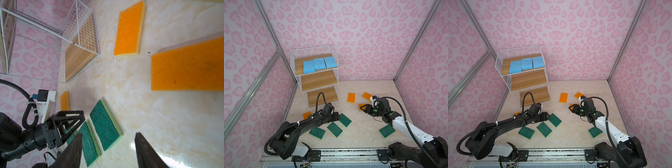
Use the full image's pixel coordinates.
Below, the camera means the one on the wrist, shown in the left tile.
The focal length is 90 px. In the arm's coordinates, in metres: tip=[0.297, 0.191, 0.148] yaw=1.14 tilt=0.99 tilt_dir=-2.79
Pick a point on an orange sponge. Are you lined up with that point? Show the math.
Orange sponge: at (197, 65)
Where the gripper would land, going straight down: (157, 119)
Offset right in the picture ≈ 0.069 m
Offset up in the picture ≈ 0.082 m
Picture right, in the arm's axes = (cos(yaw), sin(yaw)) = (cos(1.14), sin(1.14)) = (0.418, 0.909)
Picture up, in the arm's axes = (-sin(yaw), cos(yaw)) = (-0.909, 0.418)
Move = offset right × picture right + offset up × picture up = 0.069 × (0.418, 0.909) + 0.082 × (-0.909, 0.418) = (-0.046, 0.097) m
Goal = tip + move = (0.297, 0.191) + (-0.046, 0.097) = (0.251, 0.288) m
Distance to move = √((-0.046)² + 0.097²) = 0.107 m
Lined up (within 0.02 m)? 0.107 ≥ 0.02, so no
